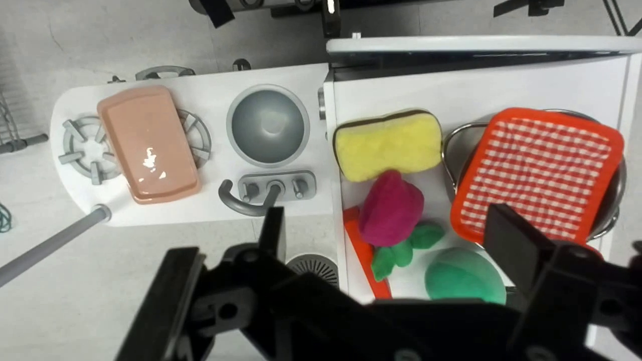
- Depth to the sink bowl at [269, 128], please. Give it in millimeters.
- That's 759 mm.
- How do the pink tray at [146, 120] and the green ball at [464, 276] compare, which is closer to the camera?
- Should be the green ball.
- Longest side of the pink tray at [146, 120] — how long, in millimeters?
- 230 mm end to end.
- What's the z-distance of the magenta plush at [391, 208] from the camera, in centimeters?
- Maybe 28.8 cm.
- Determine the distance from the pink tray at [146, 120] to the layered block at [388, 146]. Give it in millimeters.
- It's about 588 mm.
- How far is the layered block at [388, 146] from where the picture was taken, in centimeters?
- About 28.5 cm from the camera.
